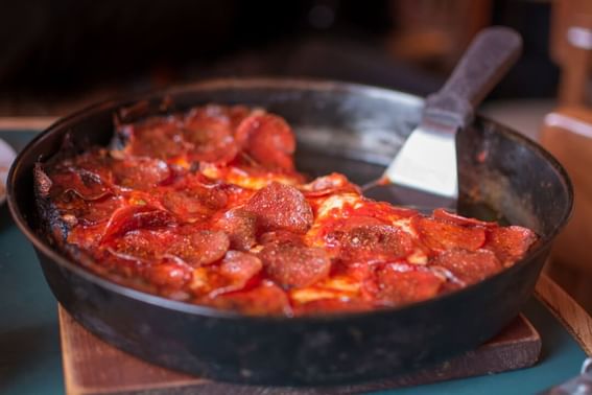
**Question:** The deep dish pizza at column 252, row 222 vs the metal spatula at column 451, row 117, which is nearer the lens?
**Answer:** The nearer one is the deep dish pizza.

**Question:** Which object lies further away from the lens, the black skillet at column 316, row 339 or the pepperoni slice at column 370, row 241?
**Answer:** the pepperoni slice

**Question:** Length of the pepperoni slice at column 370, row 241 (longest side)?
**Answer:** 5.1 centimetres end to end.

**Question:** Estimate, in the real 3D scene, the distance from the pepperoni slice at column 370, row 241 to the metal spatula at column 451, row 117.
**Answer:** About 16.5 centimetres, straight-line.

